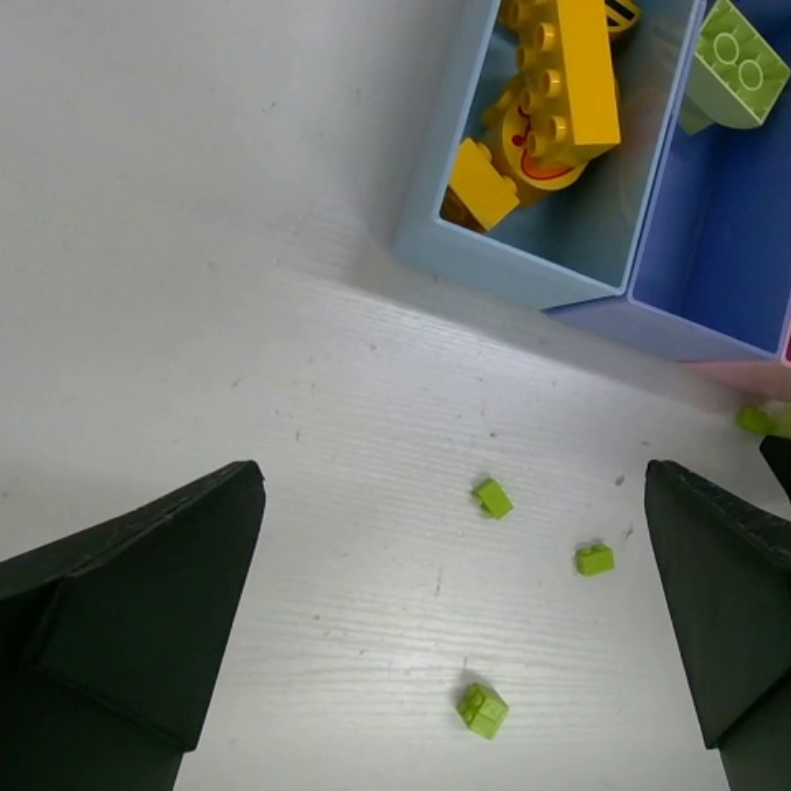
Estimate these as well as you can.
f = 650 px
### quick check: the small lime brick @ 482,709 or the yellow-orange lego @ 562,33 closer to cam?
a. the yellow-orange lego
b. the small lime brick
a

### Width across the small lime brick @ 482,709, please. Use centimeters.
2.1 cm

